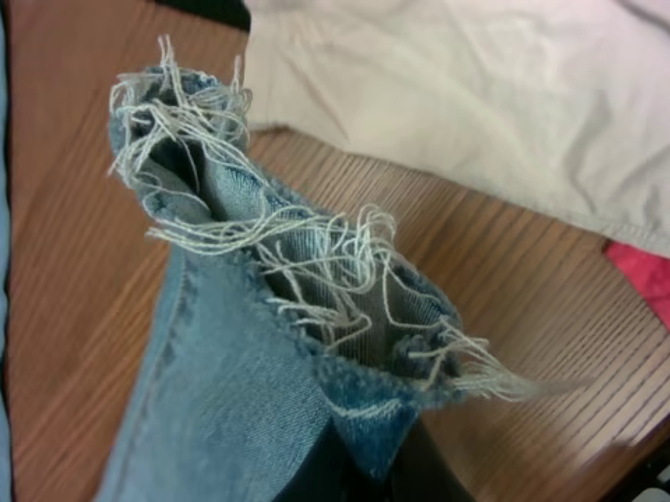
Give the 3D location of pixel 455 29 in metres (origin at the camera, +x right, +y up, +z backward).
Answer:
(0.070, 0.128, -0.256)

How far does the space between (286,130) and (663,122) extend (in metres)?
0.237

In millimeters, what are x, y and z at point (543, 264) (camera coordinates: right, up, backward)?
(136, -9, -284)

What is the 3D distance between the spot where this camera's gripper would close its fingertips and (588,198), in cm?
22.5

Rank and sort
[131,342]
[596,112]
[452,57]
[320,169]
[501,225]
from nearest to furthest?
[596,112], [452,57], [501,225], [320,169], [131,342]

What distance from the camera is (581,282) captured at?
0.278 metres

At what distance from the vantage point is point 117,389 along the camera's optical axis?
39.7 cm

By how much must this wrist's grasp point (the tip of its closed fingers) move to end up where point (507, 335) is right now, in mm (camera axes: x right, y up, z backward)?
(108, -22, -200)

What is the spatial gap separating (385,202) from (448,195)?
43 mm

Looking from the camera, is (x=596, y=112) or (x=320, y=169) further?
(x=320, y=169)

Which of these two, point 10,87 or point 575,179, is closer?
point 575,179

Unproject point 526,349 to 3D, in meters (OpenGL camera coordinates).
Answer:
(0.128, -0.066, -0.292)

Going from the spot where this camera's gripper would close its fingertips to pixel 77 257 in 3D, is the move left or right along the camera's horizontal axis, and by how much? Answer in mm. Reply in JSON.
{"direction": "left", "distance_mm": 224}

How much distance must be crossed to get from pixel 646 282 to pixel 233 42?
12.90 inches

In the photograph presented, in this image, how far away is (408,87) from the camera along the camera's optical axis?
28.4 centimetres

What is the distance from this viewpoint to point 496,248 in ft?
0.961

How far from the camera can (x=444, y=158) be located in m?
0.286

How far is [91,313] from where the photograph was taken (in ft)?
1.312

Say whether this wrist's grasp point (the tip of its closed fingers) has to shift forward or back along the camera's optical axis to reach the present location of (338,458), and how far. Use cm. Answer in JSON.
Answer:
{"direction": "back", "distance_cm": 3.0}

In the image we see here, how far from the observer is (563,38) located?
0.235 metres

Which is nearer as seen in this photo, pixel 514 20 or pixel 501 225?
pixel 514 20

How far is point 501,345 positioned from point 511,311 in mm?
24

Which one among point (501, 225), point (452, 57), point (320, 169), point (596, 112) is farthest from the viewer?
point (320, 169)

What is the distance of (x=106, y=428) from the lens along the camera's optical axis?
40.4 cm

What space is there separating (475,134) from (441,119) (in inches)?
0.93

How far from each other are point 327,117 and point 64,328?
0.295 meters

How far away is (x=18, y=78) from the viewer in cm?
40.5
